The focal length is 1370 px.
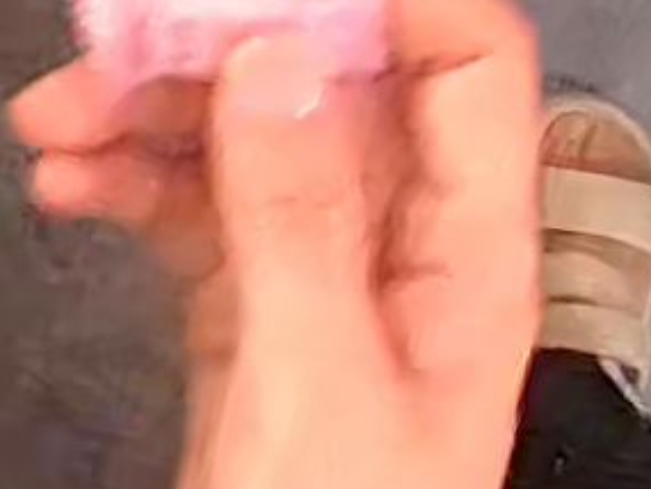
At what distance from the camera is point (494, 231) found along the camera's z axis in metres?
0.218

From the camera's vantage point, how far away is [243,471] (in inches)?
8.26

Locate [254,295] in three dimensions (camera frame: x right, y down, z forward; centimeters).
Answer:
(-1.0, 0.8, 20.7)

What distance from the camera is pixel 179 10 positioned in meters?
0.204

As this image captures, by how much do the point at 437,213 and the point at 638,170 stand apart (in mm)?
629

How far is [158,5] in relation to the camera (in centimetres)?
20.3

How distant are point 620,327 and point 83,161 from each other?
0.637 metres

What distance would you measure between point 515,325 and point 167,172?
0.203ft

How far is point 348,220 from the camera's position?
20.8 cm

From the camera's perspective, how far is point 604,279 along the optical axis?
32.47 inches

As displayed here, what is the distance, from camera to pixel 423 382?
8.35 inches

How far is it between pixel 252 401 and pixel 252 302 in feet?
0.048

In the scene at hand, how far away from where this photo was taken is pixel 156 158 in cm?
22.5

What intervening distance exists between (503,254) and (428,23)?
39 mm

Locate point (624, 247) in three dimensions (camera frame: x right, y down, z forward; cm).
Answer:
(18.1, 0.2, 82.2)

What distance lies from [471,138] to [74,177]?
0.062m

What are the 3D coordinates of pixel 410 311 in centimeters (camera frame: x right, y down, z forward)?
(1.3, 1.1, 21.6)

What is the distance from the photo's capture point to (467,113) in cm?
21.3
